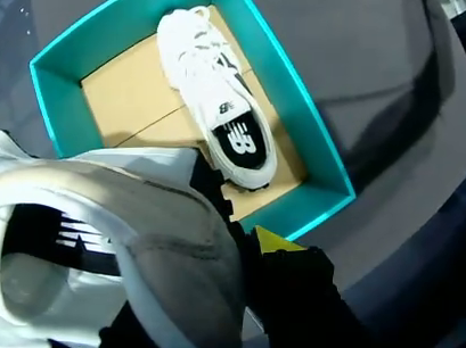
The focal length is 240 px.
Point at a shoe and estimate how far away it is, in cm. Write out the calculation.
Position in the image: (201, 66)
Endpoints: (191, 113), (244, 85)
Apparent size = sqrt((244 - 191)**2 + (113 - 85)**2) = 60 px
Real size ~ 7.5 cm
Depth = focal length * real size / apparent size = 240 * 7.5 / 60 = 30.0 cm
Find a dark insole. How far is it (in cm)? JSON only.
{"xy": [242, 141], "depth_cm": 33.9}
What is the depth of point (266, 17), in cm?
39.6
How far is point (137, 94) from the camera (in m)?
0.372
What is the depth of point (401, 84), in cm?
42.3
